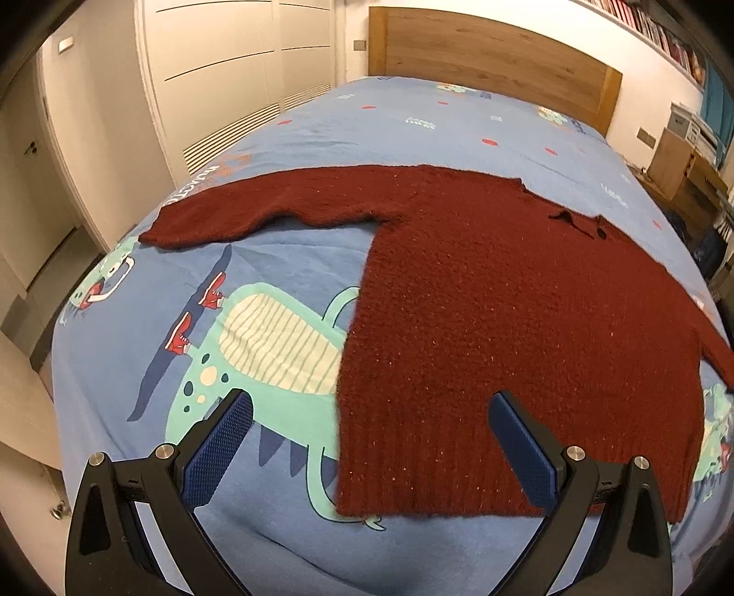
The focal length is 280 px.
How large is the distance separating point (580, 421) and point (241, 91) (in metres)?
1.460

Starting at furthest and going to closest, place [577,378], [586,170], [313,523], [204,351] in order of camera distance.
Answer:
[586,170]
[204,351]
[577,378]
[313,523]

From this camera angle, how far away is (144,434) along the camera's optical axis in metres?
0.173

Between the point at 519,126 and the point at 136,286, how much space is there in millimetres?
1070

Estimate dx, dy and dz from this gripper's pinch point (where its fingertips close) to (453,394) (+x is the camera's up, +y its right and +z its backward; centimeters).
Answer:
(-2.9, 6.1, -6.3)

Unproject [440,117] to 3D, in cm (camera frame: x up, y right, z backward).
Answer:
(52.7, 19.5, -63.5)

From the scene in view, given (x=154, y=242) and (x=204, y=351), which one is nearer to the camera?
(x=204, y=351)

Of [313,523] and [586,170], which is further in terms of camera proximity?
[586,170]

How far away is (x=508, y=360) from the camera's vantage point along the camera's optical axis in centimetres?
20.4

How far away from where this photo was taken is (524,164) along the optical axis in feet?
1.563

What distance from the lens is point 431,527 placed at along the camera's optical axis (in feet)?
0.478

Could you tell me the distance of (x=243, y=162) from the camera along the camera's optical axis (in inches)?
18.04

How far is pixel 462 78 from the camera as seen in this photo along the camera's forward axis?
1.108 m

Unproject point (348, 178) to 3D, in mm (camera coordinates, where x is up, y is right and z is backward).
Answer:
(179, -31, -363)

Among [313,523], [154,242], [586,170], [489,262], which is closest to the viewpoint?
[313,523]

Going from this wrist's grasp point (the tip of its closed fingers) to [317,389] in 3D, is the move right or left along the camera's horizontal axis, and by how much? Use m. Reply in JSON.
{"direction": "left", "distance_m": 0.041}

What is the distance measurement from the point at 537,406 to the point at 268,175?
1.504ft

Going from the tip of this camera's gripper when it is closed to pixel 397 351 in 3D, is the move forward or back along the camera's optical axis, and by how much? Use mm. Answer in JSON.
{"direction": "forward", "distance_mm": 84}

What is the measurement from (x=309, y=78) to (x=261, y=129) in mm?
1152

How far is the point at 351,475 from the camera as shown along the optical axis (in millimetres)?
160

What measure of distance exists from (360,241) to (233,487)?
0.262 m

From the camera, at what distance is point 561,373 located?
0.636 ft

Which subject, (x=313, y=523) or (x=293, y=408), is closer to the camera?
(x=313, y=523)

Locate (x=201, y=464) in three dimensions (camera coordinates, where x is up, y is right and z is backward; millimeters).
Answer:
(-48, -52, -64)

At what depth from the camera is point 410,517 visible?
151mm

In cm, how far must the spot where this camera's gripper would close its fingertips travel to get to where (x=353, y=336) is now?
9.4

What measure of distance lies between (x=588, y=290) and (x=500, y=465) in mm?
218
